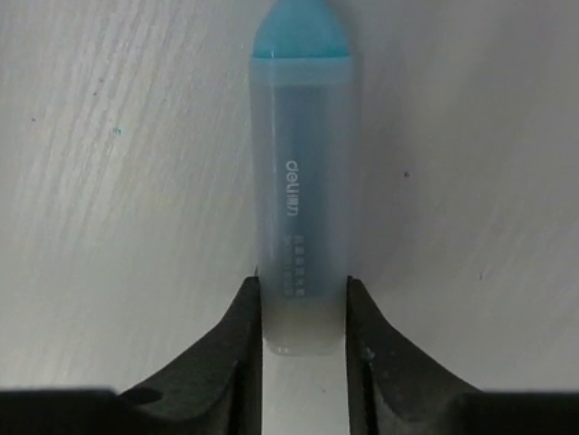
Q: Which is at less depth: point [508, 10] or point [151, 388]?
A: Point [151, 388].
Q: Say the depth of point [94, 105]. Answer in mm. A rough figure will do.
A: Roughly 135 mm.
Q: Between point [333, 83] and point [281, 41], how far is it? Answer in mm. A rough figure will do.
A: Roughly 15 mm.
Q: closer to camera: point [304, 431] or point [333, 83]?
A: Point [333, 83].
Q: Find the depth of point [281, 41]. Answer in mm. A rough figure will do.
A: Roughly 118 mm.
